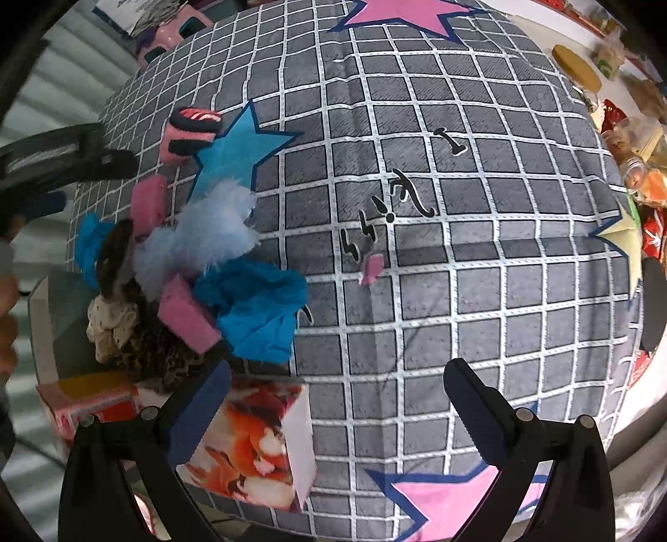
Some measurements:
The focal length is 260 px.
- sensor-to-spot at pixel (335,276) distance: 7 inches
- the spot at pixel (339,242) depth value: 7 inches
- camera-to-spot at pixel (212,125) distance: 8 inches
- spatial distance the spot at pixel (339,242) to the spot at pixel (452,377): 5 inches
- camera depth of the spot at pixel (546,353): 6 inches
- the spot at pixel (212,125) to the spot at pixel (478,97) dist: 10 inches
